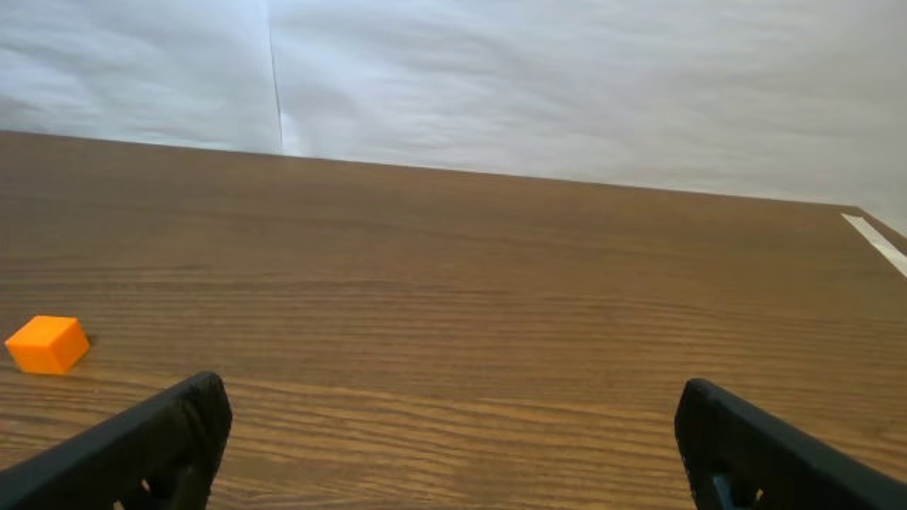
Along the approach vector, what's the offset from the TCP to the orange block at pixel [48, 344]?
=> Something like 14.9 centimeters.
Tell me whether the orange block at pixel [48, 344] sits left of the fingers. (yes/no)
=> Yes.
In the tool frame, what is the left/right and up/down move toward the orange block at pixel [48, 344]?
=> You'd move 25.3 centimeters to the left and 10.9 centimeters down.
